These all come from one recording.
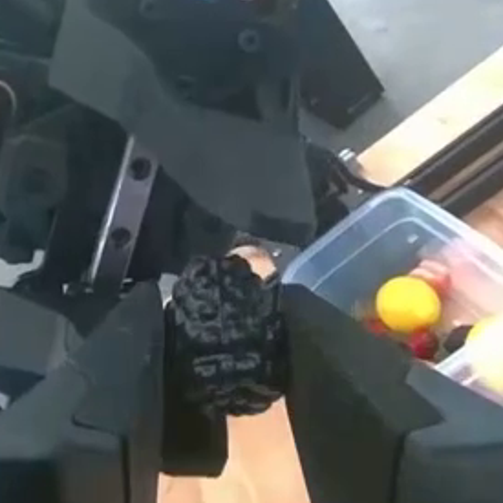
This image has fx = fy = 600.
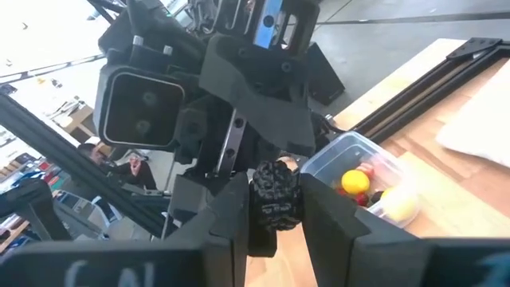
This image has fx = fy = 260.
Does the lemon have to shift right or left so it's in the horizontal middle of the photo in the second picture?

left

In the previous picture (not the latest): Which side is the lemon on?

right

